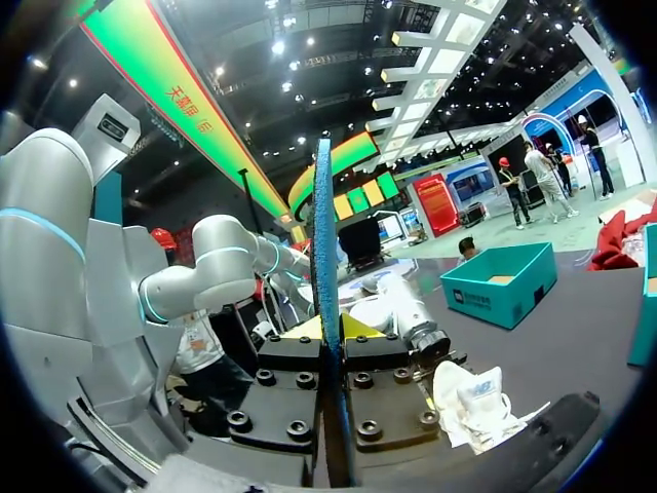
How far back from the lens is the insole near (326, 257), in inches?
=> ~3.8 inches
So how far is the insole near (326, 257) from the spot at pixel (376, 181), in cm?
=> ~853.9 centimetres
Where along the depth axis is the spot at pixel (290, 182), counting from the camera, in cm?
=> ~845.3 centimetres
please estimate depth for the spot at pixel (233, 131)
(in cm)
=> ~532.5 centimetres
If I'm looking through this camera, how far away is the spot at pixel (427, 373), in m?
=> ~0.346 metres
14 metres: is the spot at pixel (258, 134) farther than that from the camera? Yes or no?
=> No
